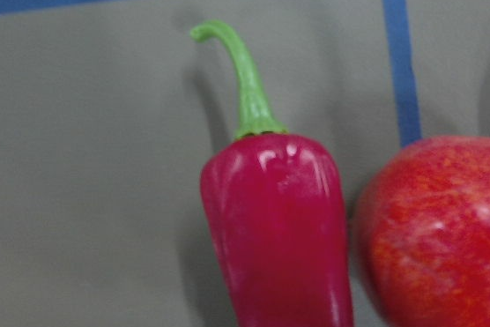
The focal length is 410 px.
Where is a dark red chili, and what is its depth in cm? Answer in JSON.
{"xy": [272, 195], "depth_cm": 11.5}
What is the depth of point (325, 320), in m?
0.117
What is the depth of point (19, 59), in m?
0.168
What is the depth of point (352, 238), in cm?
14.5
